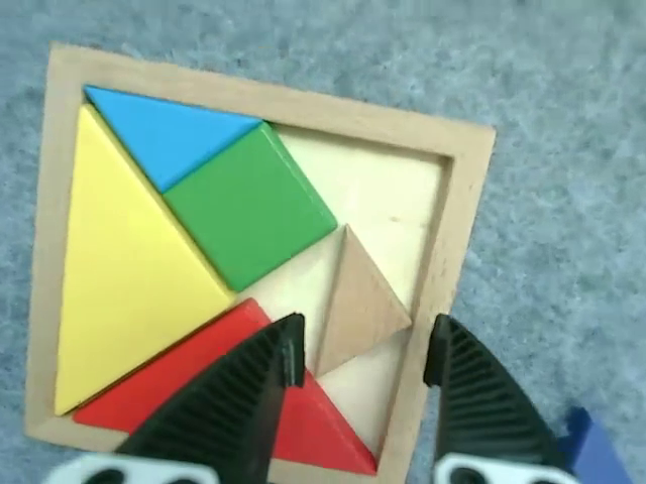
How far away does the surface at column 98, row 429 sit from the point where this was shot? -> 0.148 m
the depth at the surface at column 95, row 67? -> 0.130 m
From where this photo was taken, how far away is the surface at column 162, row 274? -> 0.138 m
